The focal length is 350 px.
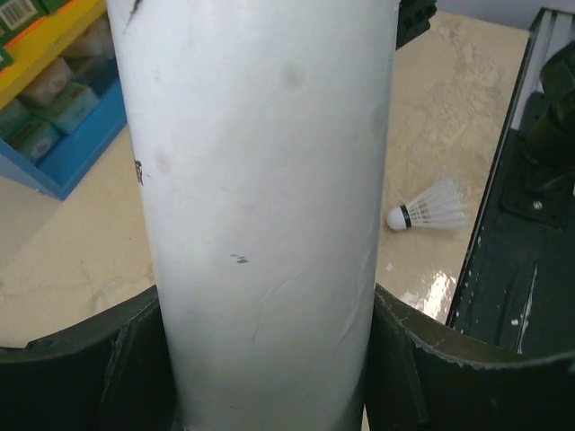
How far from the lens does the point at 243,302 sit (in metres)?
0.074

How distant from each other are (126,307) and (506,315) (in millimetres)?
369

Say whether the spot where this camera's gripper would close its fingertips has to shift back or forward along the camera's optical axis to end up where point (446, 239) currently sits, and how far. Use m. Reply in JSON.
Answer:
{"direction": "forward", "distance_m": 0.246}

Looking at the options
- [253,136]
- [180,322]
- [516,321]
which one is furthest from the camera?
[516,321]

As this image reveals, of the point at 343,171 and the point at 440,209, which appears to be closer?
the point at 343,171

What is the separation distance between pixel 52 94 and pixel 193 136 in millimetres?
519

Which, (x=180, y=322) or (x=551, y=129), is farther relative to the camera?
(x=551, y=129)

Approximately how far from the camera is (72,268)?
1.322 feet

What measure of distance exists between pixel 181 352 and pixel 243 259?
1.39 inches

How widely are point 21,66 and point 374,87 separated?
432 millimetres

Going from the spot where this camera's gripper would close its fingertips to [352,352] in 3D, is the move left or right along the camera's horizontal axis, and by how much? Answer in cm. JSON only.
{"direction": "right", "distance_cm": 2.3}

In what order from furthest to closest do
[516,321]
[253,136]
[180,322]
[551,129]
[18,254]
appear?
[18,254]
[551,129]
[516,321]
[180,322]
[253,136]

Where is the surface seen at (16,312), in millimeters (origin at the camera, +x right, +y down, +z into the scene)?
(-305, 104, 382)

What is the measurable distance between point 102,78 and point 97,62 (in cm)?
2.3

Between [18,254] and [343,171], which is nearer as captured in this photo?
[343,171]

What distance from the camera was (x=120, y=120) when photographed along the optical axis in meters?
0.491

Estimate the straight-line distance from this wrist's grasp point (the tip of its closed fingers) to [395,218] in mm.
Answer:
269

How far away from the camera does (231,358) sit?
8.0 cm

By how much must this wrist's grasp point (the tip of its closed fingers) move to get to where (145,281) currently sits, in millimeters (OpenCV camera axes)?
(-158, 46, 243)

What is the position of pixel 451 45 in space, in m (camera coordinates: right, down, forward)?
(0.246, -0.269, 0.539)

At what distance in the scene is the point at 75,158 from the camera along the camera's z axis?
0.463 meters

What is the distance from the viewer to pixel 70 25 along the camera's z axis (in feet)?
1.259

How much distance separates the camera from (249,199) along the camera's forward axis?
67mm

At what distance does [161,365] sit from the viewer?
0.331 feet

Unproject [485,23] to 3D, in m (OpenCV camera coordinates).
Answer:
(0.310, -0.314, 0.558)

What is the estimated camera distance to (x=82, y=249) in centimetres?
41.3
